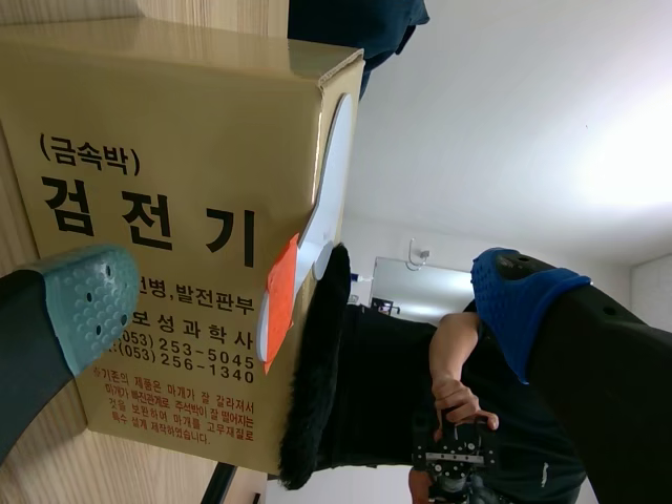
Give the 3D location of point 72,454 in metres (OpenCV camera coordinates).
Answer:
(-0.131, 0.100, 0.197)

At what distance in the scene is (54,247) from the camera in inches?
5.72

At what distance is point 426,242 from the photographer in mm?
2548

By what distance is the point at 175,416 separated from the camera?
180 mm

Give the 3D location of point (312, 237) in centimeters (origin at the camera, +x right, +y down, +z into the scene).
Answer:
(-0.9, -0.3, 12.3)

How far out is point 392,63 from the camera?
1.26 meters

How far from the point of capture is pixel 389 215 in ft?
7.86

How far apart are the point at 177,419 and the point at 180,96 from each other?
0.459 ft

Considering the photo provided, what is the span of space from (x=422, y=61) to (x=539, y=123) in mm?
466

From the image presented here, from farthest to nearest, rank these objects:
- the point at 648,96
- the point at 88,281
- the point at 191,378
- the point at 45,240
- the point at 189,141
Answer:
the point at 648,96 → the point at 191,378 → the point at 45,240 → the point at 189,141 → the point at 88,281

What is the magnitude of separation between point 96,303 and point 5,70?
0.08m

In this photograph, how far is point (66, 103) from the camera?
0.12m

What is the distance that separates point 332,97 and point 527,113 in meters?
1.42

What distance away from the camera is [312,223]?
118 millimetres

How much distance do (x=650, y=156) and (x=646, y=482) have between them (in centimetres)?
172.5

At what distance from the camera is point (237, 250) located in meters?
0.13

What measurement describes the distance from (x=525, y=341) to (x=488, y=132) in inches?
60.44

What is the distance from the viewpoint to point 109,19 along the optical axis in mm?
167

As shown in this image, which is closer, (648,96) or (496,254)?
(496,254)

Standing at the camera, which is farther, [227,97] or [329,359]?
[329,359]

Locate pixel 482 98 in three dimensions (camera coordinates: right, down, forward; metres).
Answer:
(0.451, -0.489, 1.318)

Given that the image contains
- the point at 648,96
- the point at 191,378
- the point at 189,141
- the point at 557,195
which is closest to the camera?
the point at 189,141

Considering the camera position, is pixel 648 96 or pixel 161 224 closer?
pixel 161 224
